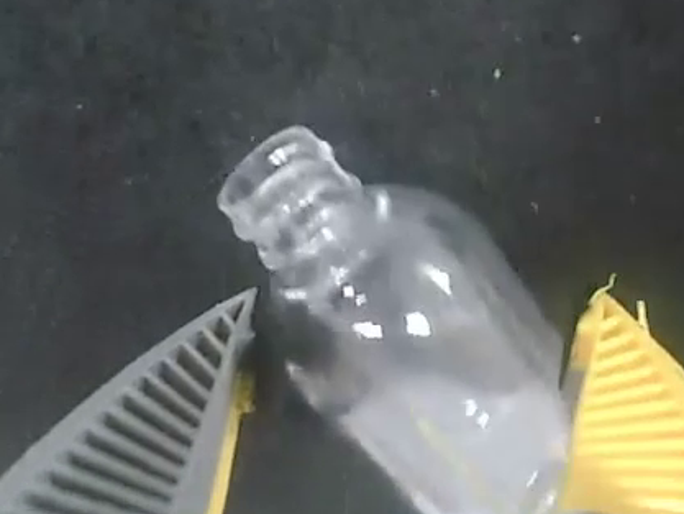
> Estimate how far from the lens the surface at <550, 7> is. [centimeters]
About 11.2 cm.
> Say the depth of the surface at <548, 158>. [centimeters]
About 12.8 cm.
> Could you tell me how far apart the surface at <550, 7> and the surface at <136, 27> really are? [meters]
About 0.065 m.
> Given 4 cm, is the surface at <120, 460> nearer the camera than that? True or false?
False.
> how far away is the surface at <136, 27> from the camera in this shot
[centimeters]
About 11.8 cm.
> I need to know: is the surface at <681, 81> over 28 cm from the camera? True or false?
False.
